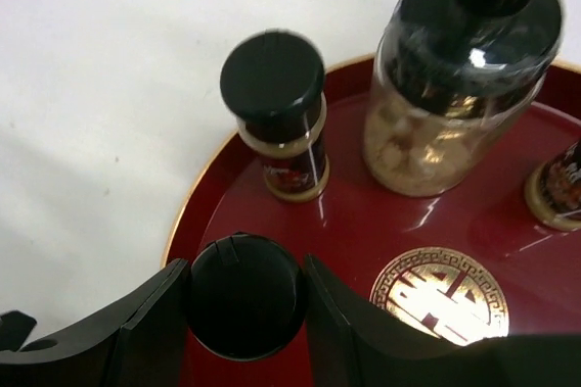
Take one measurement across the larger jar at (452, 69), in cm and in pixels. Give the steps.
Actual size ≈ 6.1 cm
Opposite edges: (382, 37), (528, 104)
Size in pixels = sqrt((528 - 382)^2 + (104 - 37)^2) = 161 px
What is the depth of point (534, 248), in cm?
21.7
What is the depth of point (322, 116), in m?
0.179
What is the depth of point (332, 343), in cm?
8.8
